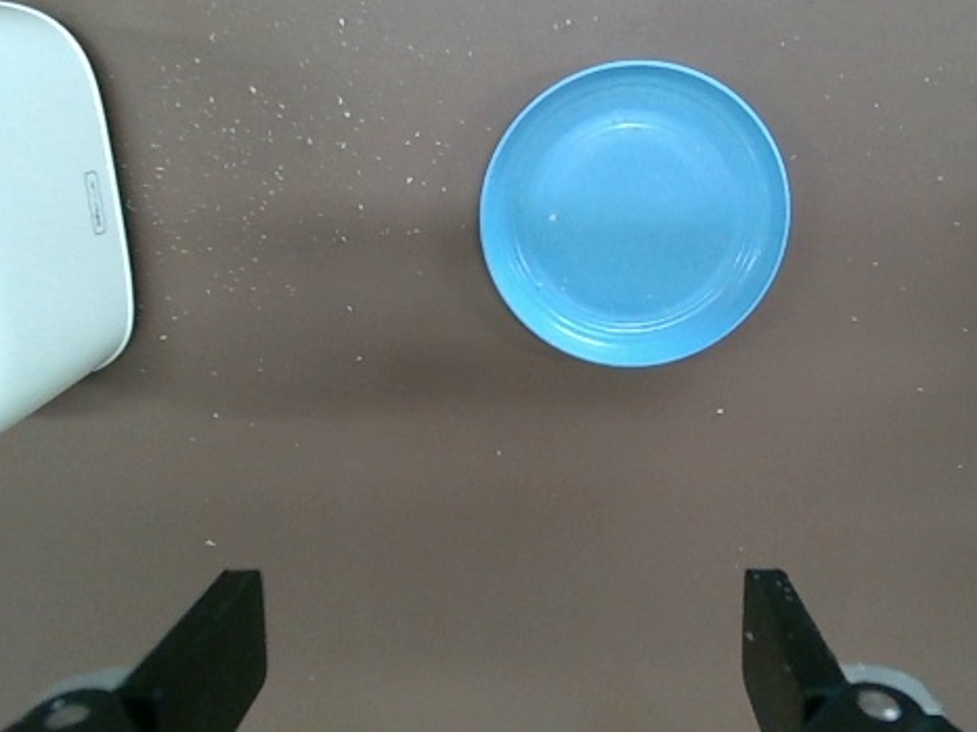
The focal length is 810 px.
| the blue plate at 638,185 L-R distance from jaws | right 6.1cm |
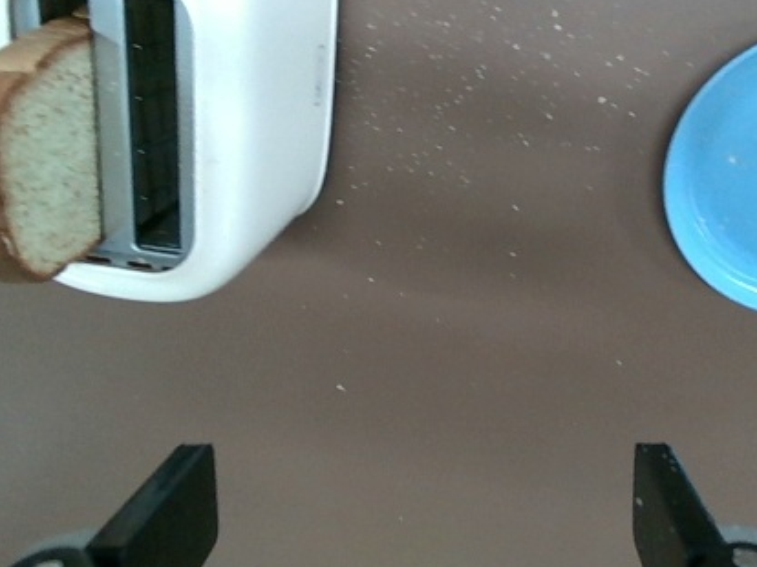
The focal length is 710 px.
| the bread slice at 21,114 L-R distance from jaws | left 17.3cm |
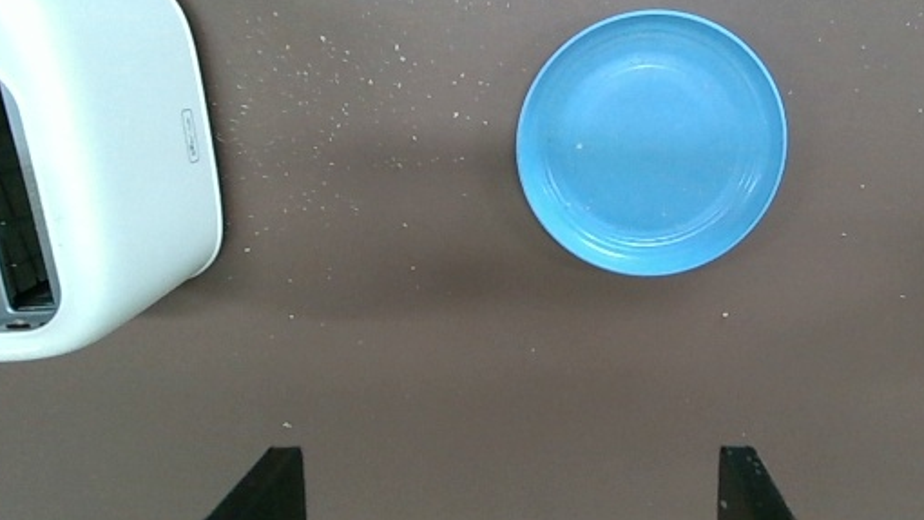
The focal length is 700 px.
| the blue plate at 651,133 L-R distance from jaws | right 7.9cm |
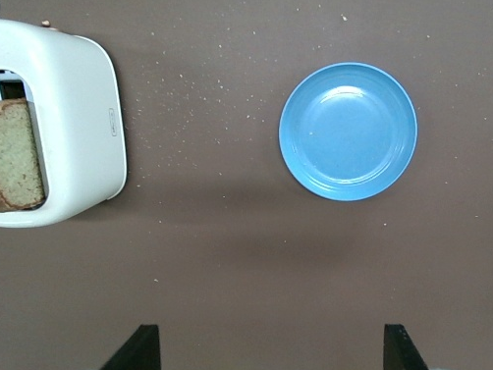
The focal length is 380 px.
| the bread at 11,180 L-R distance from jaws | left 27.0cm |
